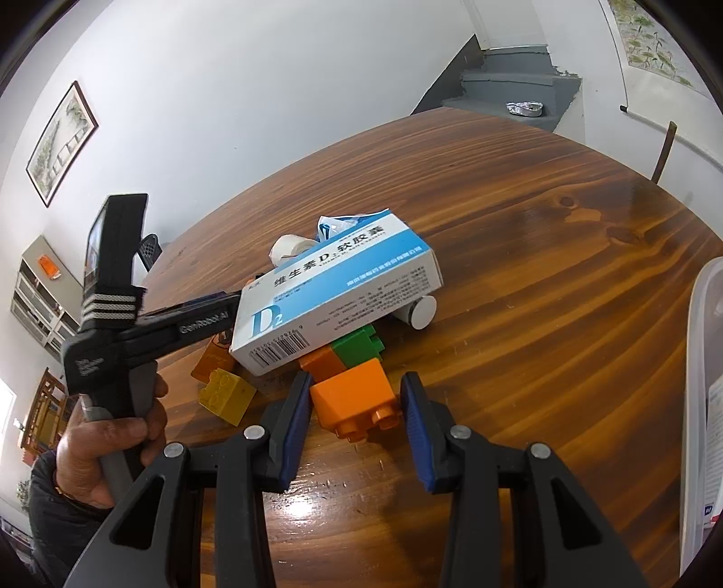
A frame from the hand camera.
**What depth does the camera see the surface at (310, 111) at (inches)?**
55.4 inches

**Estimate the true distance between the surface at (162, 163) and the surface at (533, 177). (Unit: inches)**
84.3 inches

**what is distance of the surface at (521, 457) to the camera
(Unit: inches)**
2.5 inches

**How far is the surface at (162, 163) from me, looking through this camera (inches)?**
55.3 inches

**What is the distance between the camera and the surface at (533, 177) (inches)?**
8.7 inches

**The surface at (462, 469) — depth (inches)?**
2.4 inches

